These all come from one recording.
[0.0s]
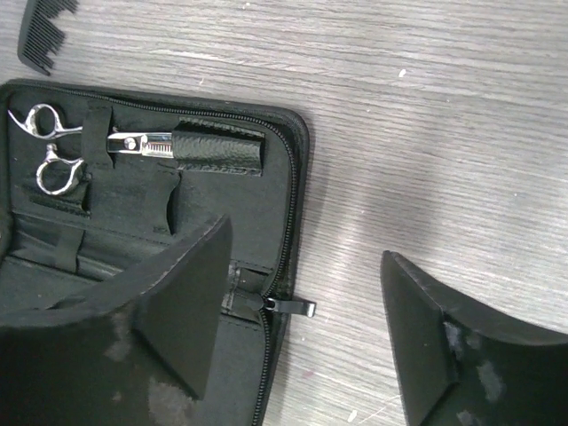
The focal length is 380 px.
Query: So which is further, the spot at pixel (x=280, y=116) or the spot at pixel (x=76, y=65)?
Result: the spot at pixel (x=76, y=65)
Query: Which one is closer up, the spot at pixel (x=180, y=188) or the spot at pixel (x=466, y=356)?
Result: the spot at pixel (x=466, y=356)
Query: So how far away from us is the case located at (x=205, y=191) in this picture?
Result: approximately 22.8 cm
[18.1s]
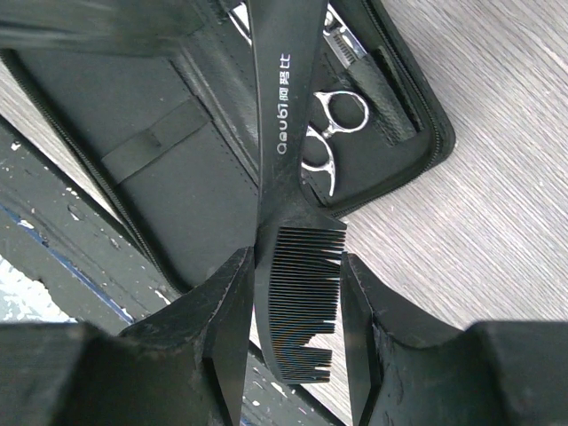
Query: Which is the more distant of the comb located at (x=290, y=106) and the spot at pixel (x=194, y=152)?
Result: the spot at pixel (x=194, y=152)
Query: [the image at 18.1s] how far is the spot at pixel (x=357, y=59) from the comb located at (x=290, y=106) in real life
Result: approximately 12.6 cm
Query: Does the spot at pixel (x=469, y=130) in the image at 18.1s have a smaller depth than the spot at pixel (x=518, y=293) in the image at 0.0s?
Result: nope
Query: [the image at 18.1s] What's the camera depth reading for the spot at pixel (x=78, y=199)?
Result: approximately 31.2 cm
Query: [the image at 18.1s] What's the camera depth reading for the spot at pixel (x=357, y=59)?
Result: approximately 21.4 cm
